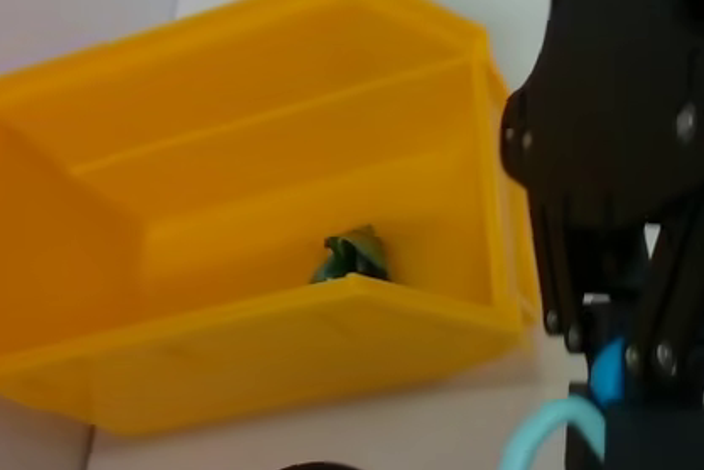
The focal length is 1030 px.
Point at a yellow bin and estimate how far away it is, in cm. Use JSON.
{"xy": [152, 185], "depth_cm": 49.6}
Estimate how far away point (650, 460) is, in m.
0.202
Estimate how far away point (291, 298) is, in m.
0.334
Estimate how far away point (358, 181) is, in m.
0.494
